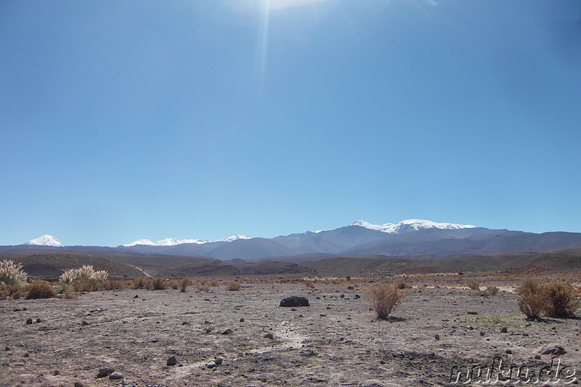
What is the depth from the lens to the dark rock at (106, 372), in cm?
613.3
